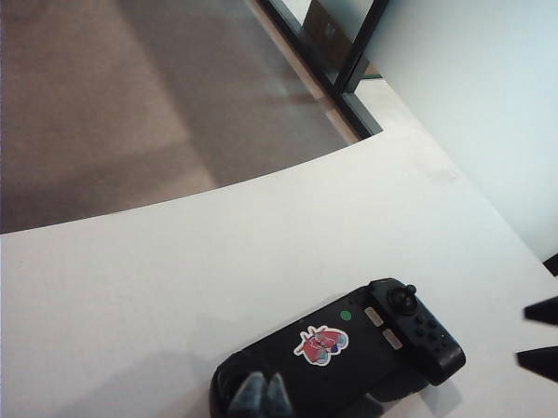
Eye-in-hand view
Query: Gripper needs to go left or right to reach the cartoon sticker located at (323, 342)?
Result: right
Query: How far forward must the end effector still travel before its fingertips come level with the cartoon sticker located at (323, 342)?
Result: roughly 20.8 centimeters
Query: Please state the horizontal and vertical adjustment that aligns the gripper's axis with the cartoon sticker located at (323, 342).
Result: right by 2.3 centimeters and down by 18.8 centimeters
